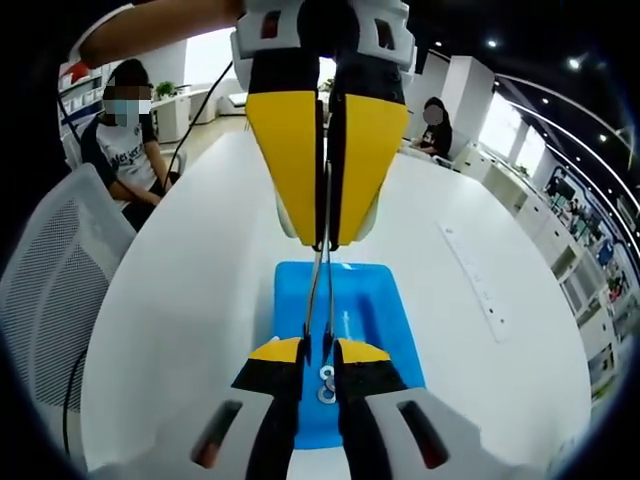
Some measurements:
- Taking 180 cm as the threshold, is the spot at 224,118 beyond it from the camera? (yes/no)
- Yes.
- How far is the blue container at 375,310 from me, looking through this camera?
- Around 23.1 cm.
- I'm trying to figure out if the spot at 334,237 or the spot at 173,231 is closer to the camera. Which?
- The spot at 334,237.
- The spot at 436,282 vs the spot at 427,241, which is nearer the lens?
- The spot at 436,282.
- What depth would a depth sensor at the camera report for the spot at 204,249?
- Around 26.0 cm.
- Quick one: depth of the spot at 483,298?
- Around 28.4 cm.
- How long would a straight line from the spot at 334,237 to the blue container at 375,310 be?
- Around 19.3 cm.
